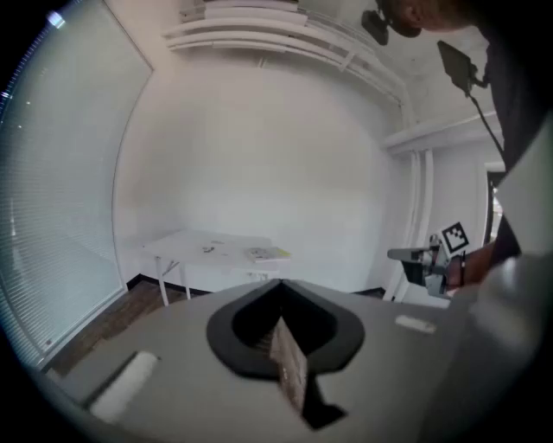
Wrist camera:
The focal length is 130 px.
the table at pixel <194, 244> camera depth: 71.6 cm
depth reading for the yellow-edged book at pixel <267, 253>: 75.5 cm
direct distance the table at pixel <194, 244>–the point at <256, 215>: 52.3 cm
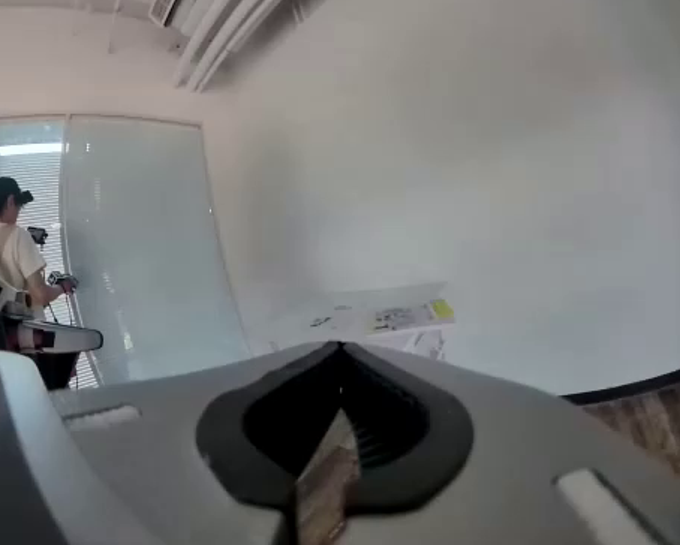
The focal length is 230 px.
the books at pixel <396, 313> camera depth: 73.4 cm
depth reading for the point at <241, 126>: 155.6 cm
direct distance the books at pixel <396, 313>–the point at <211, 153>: 183.5 cm
